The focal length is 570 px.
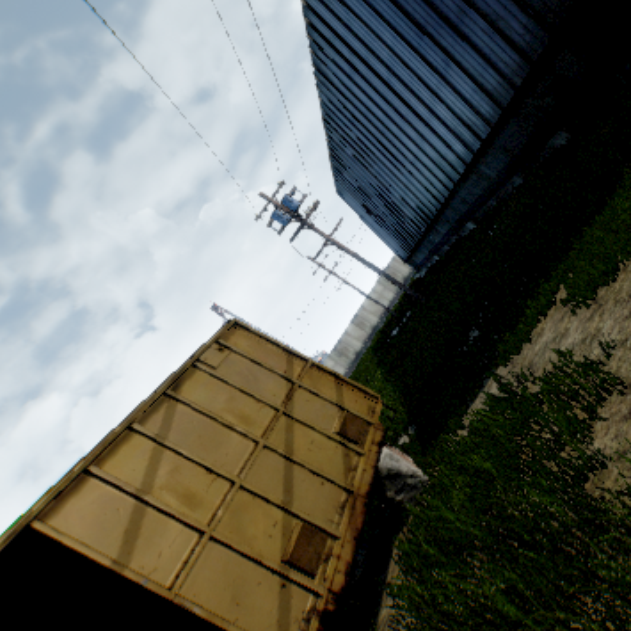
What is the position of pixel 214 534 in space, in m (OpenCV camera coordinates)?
(-1.08, 2.43, 7.16)

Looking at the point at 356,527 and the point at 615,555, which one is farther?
the point at 356,527

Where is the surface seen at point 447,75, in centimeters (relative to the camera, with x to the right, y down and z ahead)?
(416, -758, 1671)

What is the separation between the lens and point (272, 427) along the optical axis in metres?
9.02

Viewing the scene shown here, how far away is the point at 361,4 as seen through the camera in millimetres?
17741

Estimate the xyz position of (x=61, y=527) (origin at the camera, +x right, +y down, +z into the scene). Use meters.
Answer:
(-2.52, 2.09, 6.62)

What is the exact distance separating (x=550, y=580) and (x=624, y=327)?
277 cm

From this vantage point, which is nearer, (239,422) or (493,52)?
(239,422)

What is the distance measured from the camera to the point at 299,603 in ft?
22.7

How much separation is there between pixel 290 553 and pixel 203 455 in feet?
5.67

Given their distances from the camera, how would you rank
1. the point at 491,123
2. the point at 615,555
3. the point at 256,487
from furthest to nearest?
the point at 491,123, the point at 256,487, the point at 615,555

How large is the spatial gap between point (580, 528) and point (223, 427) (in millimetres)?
5600

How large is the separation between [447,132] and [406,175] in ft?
30.7

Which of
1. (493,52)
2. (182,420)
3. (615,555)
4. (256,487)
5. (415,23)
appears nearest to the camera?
(615,555)

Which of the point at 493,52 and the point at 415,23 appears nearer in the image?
the point at 493,52

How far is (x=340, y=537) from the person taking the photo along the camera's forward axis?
25.6 ft

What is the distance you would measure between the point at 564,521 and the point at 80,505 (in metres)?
5.11

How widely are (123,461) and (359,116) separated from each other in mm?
24249

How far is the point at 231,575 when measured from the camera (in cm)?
688

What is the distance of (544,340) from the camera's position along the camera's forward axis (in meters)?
7.69

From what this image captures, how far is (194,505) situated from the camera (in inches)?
293

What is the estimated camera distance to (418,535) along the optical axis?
23.9 feet

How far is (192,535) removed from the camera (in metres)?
7.10
